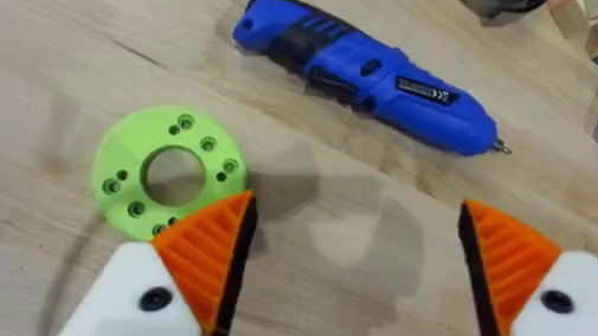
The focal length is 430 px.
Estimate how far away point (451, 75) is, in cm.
36.0
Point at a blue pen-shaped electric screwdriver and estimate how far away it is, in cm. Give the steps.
Location: (358, 70)
Edges: (362, 110), (393, 48)
Size in the image = sqrt((393 - 362)**2 + (110 - 48)**2) = 69 px
Real size ~ 4.7 cm
Distance = focal length * real size / size in the image = 430 * 4.7 / 69 = 29.3 cm
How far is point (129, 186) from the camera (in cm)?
25.5
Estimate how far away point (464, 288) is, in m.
0.357
